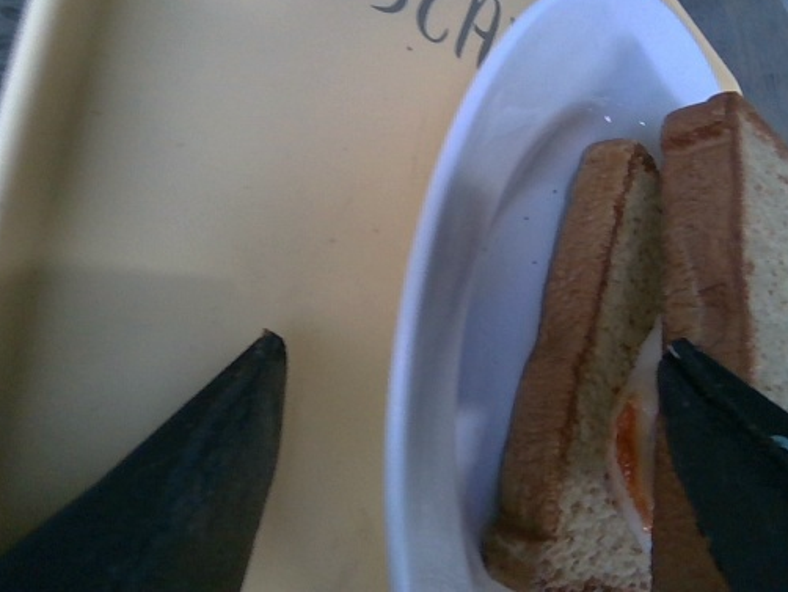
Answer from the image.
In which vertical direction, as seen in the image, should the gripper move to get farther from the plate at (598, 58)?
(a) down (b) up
(a)
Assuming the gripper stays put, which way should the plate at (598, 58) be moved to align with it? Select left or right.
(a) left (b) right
(a)
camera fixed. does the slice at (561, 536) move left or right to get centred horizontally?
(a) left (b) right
(a)
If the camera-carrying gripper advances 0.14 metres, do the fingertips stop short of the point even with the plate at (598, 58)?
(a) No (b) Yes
(a)
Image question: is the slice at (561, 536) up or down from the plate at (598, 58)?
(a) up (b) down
(b)
